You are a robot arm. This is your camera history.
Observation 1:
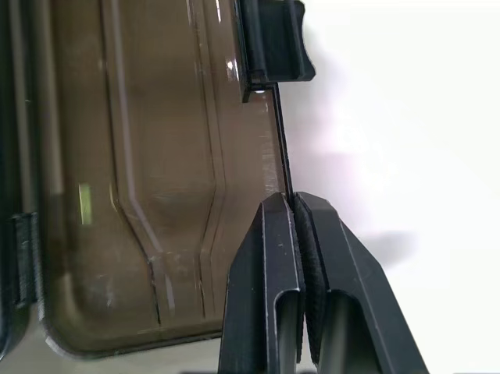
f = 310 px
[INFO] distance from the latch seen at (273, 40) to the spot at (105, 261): 10.3 centimeters
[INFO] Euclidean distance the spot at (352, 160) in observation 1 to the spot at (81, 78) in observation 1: 12.6 centimeters
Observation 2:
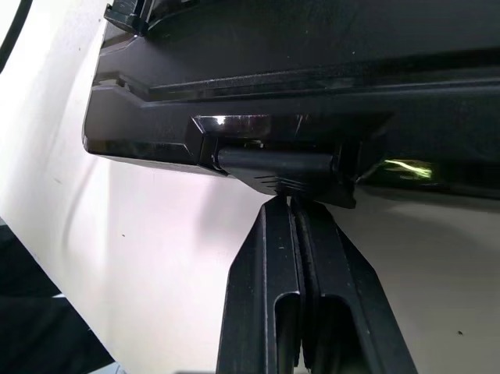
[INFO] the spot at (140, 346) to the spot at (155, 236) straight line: 4.9 centimeters
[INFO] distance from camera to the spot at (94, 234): 17.4 centimeters
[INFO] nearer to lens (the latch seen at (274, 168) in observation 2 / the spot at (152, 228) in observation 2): The latch seen at (274, 168) in observation 2
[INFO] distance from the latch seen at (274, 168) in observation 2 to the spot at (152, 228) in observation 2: 9.6 centimeters
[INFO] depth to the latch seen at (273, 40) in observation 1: 11.3 centimeters
